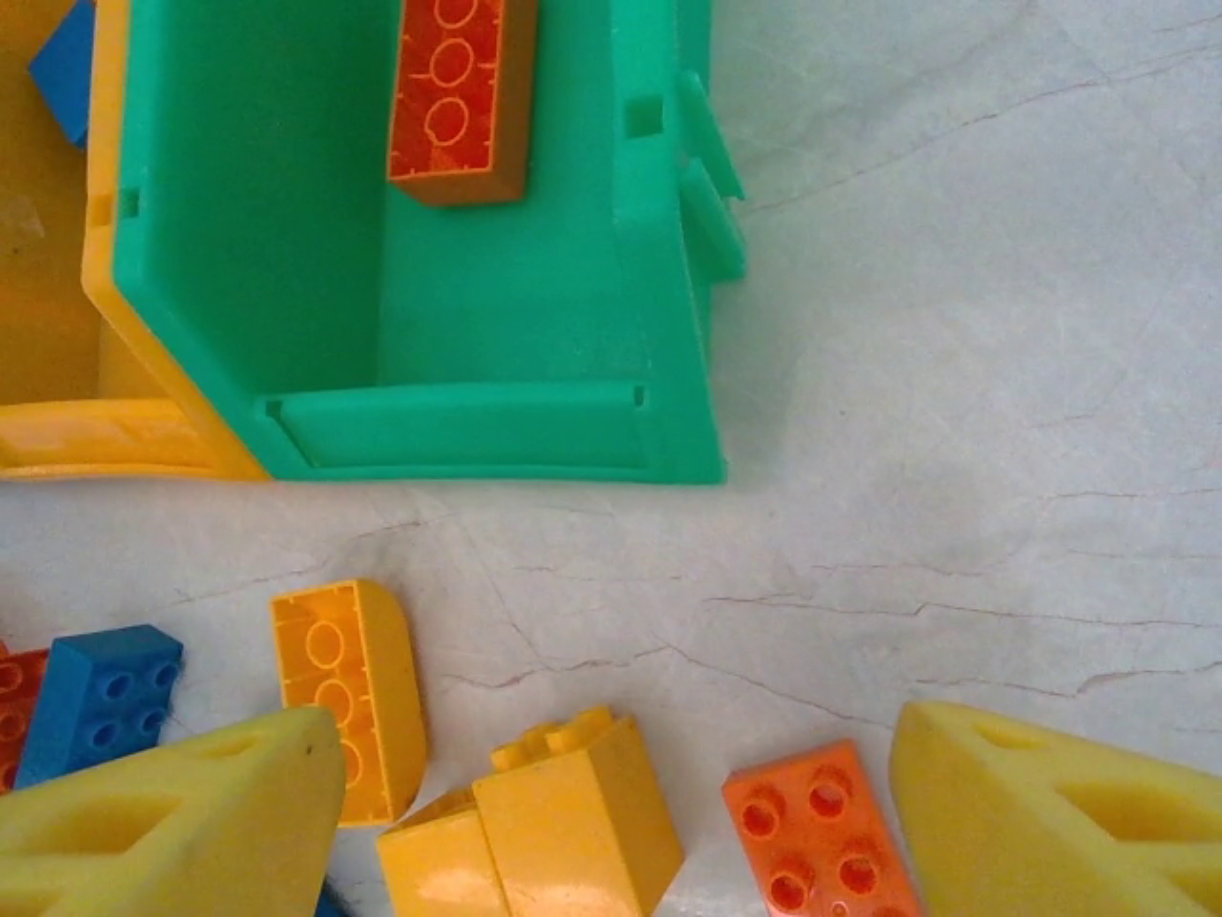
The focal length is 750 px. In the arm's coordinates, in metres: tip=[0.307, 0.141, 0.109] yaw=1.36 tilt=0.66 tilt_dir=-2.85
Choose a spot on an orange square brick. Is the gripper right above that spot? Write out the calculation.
Orange square brick: at (814, 830)
Spot straight below the gripper: (751, 643)
Gap right in the picture ≈ 0.015 m
Gap up in the picture ≈ -0.040 m
Picture right, in the arm's axes = (cos(yaw), sin(yaw)) = (cos(1.36), sin(1.36)) = (0.209, 0.978)
Picture up, in the arm's axes = (-sin(yaw), cos(yaw)) = (-0.978, 0.209)
Move = gap right × picture right + gap up × picture up = 0.015 × (0.209, 0.978) + (-0.040) × (-0.978, 0.209) = (0.042, 0.006) m
New position = tip + move = (0.307, 0.141) + (0.042, 0.006) = (0.349, 0.147) m
Distance to move = √(0.042² + 0.006²) = 0.042 m
Lined up (within 0.02 m)? 0.042 ≥ 0.02, so no
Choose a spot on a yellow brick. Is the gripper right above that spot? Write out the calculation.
Yellow brick: at (573, 828)
Spot straight below the gripper: (751, 643)
Gap right in the picture ≈ -0.034 m
Gap up in the picture ≈ -0.037 m
Picture right, in the arm's axes = (cos(yaw), sin(yaw)) = (cos(1.36), sin(1.36)) = (0.209, 0.978)
Picture up, in the arm's axes = (-sin(yaw), cos(yaw)) = (-0.978, 0.209)
Move = gap right × picture right + gap up × picture up = -0.034 × (0.209, 0.978) + (-0.037) × (-0.978, 0.209) = (0.029, -0.041) m
New position = tip + move = (0.307, 0.141) + (0.029, -0.041) = (0.336, 0.100) m
Distance to move = √(0.029² + (-0.041)²) = 0.050 m
Lined up (within 0.02 m)? 0.050 ≥ 0.02, so no
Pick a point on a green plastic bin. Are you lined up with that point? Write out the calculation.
Green plastic bin: at (478, 411)
Spot straight below the gripper: (751, 643)
Gap right in the picture ≈ -0.049 m
Gap up in the picture ≈ 0.054 m
Picture right, in the arm's axes = (cos(yaw), sin(yaw)) = (cos(1.36), sin(1.36)) = (0.209, 0.978)
Picture up, in the arm's axes = (-sin(yaw), cos(yaw)) = (-0.978, 0.209)
Move = gap right × picture right + gap up × picture up = -0.049 × (0.209, 0.978) + 0.054 × (-0.978, 0.209) = (-0.063, -0.037) m
New position = tip + move = (0.307, 0.141) + (-0.063, -0.037) = (0.244, 0.104) m
Distance to move = √((-0.063)² + (-0.037)²) = 0.073 m
Lined up (within 0.02 m)? 0.073 ≥ 0.02, so no
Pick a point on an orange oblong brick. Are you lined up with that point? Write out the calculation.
Orange oblong brick: at (459, 96)
Spot straight below the gripper: (751, 643)
Gap right in the picture ≈ -0.067 m
Gap up in the picture ≈ 0.142 m
Picture right, in the arm's axes = (cos(yaw), sin(yaw)) = (cos(1.36), sin(1.36)) = (0.209, 0.978)
Picture up, in the arm's axes = (-sin(yaw), cos(yaw)) = (-0.978, 0.209)
Move = gap right × picture right + gap up × picture up = -0.067 × (0.209, 0.978) + 0.142 × (-0.978, 0.209) = (-0.153, -0.036) m
New position = tip + move = (0.307, 0.141) + (-0.153, -0.036) = (0.154, 0.105) m
Distance to move = √((-0.153)² + (-0.036)²) = 0.157 m
Lined up (within 0.02 m)? 0.157 ≥ 0.02, so no
